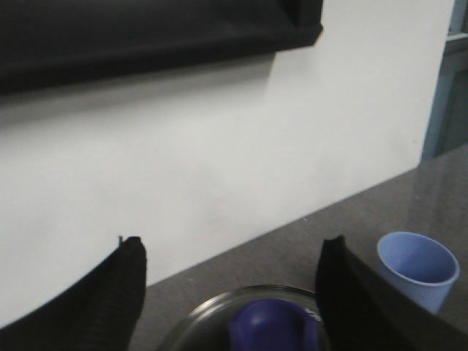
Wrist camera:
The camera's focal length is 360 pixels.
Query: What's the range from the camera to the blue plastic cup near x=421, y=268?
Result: 0.424 metres, roughly.
